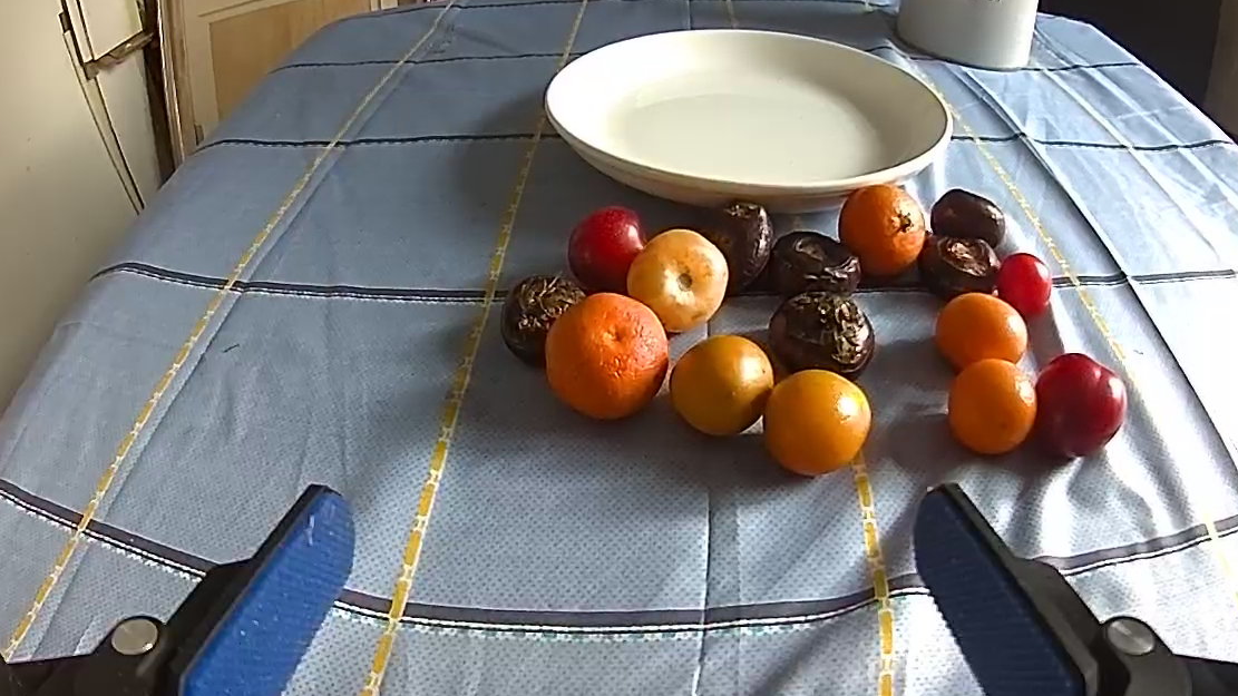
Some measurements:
Q: How wide is the large orange @ column 607, row 345, so I know how far to open the claw in cm?
A: 4.6 centimetres
Q: Farther one, the white plate or the red apple @ column 1078, row 395?
A: The white plate
